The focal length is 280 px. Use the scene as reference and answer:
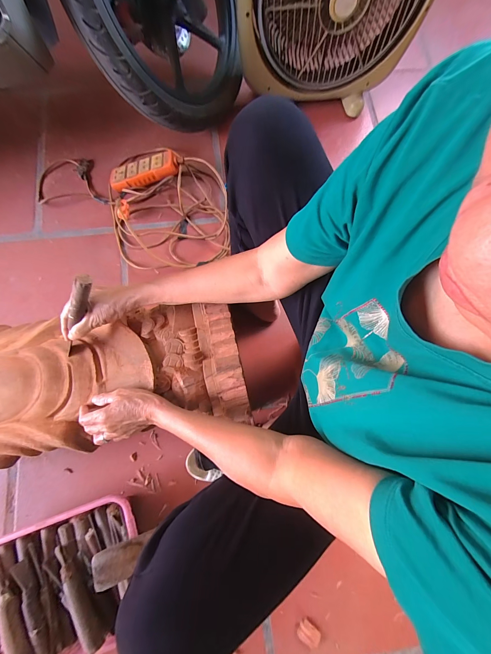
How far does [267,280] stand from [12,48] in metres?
0.64

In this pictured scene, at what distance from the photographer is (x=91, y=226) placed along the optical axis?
75.6 cm

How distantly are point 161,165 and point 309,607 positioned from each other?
105.3 cm

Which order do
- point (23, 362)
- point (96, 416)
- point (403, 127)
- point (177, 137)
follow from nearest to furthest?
point (403, 127)
point (96, 416)
point (23, 362)
point (177, 137)

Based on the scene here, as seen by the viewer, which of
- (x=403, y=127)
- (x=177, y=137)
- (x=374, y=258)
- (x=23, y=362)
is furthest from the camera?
(x=177, y=137)

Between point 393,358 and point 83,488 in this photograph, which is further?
point 83,488

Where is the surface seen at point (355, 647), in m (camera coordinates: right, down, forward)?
(0.219, 0.637, 0.548)

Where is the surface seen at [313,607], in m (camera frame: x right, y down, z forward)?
(0.138, 0.575, 0.564)

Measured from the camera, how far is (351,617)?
0.56 meters

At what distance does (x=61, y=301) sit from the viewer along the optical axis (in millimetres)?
714

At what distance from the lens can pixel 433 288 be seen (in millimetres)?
222

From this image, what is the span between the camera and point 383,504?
0.639 feet

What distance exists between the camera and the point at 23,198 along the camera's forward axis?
79.2 centimetres

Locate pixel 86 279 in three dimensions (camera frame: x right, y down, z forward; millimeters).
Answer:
(-225, -67, 389)

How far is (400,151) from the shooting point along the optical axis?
206mm

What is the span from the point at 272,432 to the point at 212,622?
0.614 ft

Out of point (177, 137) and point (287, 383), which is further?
point (177, 137)

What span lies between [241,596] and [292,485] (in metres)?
0.13

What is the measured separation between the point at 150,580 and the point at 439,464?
285 millimetres

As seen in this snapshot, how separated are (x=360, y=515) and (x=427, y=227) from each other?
225mm

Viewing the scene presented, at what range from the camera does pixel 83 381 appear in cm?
48.0

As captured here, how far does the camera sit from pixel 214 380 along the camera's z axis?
0.46 meters

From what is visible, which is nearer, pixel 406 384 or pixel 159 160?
pixel 406 384
